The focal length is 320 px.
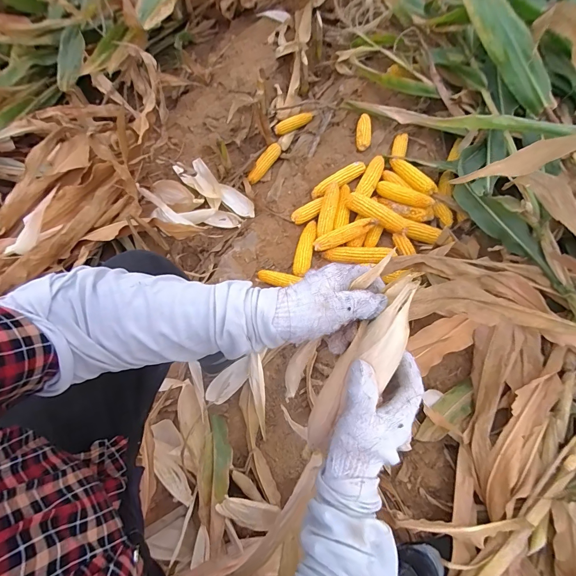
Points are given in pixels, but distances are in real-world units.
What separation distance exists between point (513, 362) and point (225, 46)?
1.48m

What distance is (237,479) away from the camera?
73.2 cm

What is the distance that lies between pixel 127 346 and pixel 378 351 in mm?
251

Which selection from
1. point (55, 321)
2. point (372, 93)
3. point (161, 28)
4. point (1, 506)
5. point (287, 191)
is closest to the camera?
point (1, 506)

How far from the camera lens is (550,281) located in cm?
77.3

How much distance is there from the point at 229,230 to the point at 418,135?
73.4 centimetres

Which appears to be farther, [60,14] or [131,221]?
[60,14]

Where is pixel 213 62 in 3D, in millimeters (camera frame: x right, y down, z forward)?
(-296, -902, 1298)

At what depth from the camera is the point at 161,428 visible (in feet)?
2.50

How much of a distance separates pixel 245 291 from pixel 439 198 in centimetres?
86.9

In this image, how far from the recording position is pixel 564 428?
691 millimetres

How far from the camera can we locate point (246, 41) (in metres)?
1.30

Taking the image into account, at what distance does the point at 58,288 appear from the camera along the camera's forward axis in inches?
12.30

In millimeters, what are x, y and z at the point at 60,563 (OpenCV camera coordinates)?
(-166, 200, 237)

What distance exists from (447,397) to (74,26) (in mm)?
1611

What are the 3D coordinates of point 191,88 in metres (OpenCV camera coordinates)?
(-0.376, -0.775, 1.264)

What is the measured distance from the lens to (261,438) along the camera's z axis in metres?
0.78

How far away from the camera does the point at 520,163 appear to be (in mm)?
452

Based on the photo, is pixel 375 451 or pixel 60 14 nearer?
pixel 375 451

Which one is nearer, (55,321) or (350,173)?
(55,321)

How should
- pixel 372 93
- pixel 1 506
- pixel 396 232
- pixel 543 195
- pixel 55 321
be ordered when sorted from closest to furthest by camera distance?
1. pixel 1 506
2. pixel 55 321
3. pixel 543 195
4. pixel 396 232
5. pixel 372 93

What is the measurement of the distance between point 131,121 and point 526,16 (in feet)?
4.32

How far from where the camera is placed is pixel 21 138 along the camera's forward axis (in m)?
1.08
